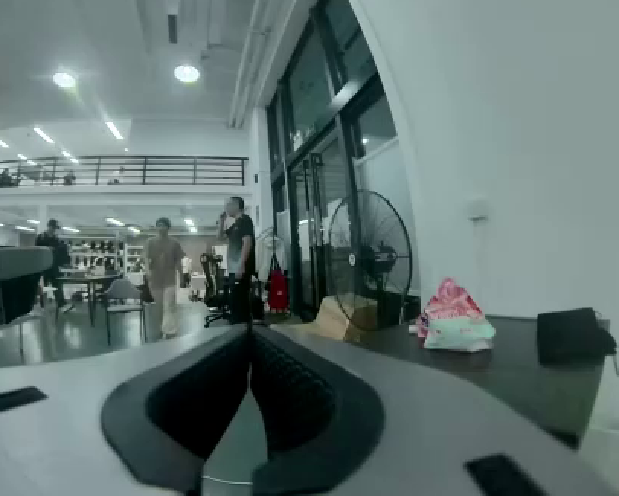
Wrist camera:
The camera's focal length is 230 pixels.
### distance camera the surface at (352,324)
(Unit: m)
~1.63 m

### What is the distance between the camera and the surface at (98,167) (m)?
~3.71 m

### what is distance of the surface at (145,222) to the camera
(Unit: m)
~4.59 m

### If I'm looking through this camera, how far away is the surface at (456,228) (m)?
~1.13 m

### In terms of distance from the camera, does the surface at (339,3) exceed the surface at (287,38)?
no

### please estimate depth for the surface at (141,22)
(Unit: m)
~2.08 m

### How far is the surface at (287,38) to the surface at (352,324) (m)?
~4.08 m

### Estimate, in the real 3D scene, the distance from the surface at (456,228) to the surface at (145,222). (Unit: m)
~5.78 m

